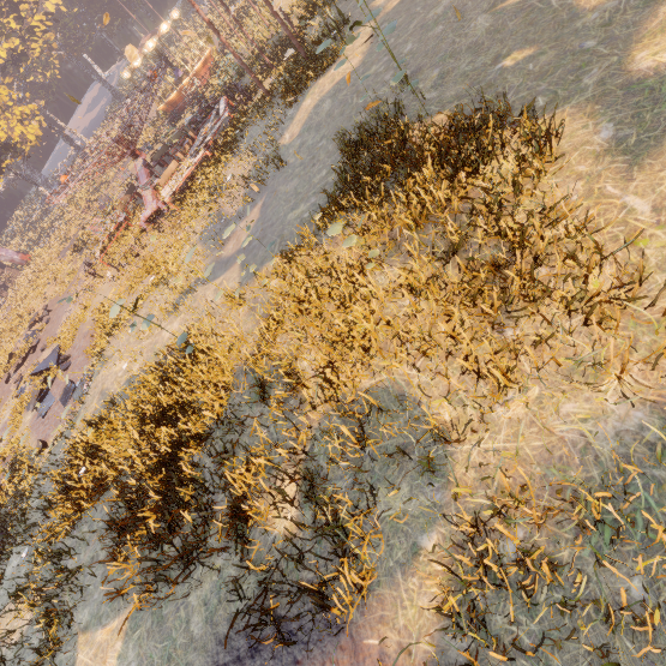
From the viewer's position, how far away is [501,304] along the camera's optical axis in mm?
4600

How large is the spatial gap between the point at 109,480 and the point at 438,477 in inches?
289

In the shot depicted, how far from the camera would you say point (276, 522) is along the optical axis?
528 cm

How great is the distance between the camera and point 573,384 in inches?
150

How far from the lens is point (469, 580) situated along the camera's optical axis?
3616 mm

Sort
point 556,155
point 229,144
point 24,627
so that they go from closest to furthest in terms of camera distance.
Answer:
1. point 556,155
2. point 24,627
3. point 229,144

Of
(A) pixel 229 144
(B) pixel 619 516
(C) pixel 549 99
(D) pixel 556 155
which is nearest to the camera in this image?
(B) pixel 619 516

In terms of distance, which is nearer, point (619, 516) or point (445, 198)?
point (619, 516)

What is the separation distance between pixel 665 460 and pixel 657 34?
5.65 m

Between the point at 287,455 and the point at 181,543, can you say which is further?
the point at 181,543

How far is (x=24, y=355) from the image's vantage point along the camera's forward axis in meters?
25.0

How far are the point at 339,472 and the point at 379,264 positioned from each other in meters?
3.07

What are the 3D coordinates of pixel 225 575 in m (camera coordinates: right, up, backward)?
(-1.47, -3.30, -5.39)

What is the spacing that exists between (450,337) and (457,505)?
191 cm

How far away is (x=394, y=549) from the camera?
166 inches

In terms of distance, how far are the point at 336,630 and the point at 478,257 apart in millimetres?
4678

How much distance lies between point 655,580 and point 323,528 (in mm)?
3080

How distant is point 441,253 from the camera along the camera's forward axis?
5558mm

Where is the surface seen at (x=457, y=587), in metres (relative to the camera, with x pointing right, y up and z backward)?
(1.18, -2.39, -3.71)

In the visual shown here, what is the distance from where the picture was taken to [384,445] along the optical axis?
482cm

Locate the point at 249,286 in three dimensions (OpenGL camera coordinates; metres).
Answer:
(-1.96, 1.11, -8.94)

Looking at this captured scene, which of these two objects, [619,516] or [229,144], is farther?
[229,144]

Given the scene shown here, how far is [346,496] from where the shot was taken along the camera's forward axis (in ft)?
15.2
